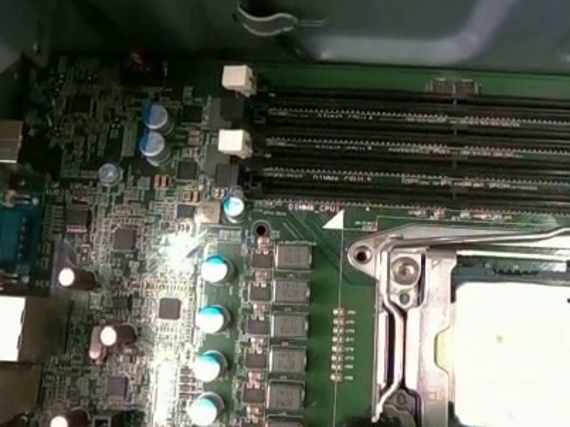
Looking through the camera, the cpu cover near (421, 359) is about 162 millimetres away.
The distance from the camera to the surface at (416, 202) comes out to 175 millimetres.
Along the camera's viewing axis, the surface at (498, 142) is 176 millimetres out.
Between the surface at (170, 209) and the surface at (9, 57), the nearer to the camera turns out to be the surface at (9, 57).
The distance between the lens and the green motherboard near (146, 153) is 176 millimetres.
